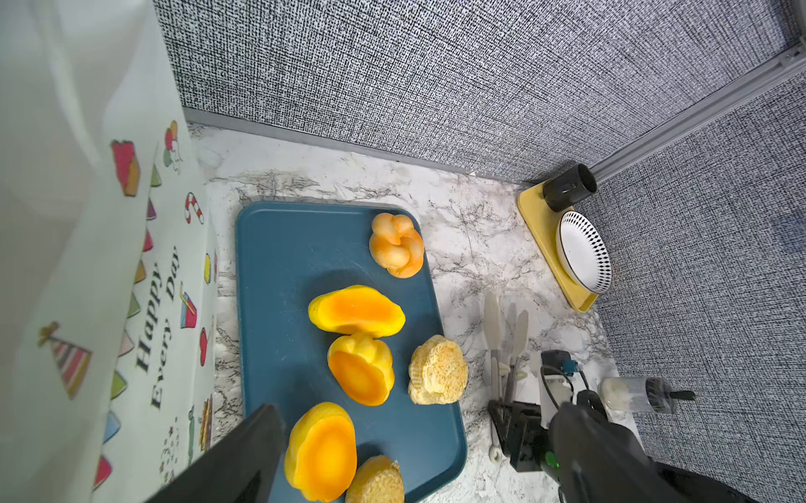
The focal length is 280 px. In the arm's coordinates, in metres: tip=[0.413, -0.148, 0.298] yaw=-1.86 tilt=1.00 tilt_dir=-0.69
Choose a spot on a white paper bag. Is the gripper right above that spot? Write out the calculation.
White paper bag: at (87, 218)
Going straight down, the gripper lands at: (281, 396)
Gap right in the picture ≈ -0.104 m
Gap up in the picture ≈ 0.055 m
Picture right, in the arm's axes = (cos(yaw), sin(yaw)) = (cos(-1.86), sin(-1.86)) = (-0.285, -0.958)
Picture up, in the arm's axes = (-sin(yaw), cos(yaw)) = (0.958, -0.285)
Move = gap right · picture right + gap up · picture up = -0.104 · (-0.285, -0.958) + 0.055 · (0.958, -0.285) = (0.082, 0.084) m
Target = tip + move = (0.413, -0.148) + (0.082, 0.084) = (0.495, -0.064) m
Distance to move = √(0.082² + 0.084²) = 0.117 m
Lined up (within 0.02 m)? 0.117 ≥ 0.02, so no
